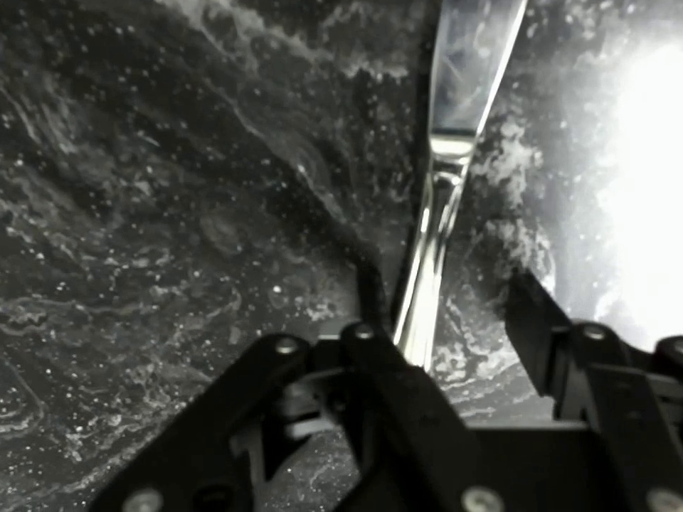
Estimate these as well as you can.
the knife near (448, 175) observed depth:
14.6cm
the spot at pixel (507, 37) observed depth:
13.2cm
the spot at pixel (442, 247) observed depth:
16.0cm
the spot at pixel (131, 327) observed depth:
17.8cm
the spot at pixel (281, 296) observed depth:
17.2cm
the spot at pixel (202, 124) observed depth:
14.8cm
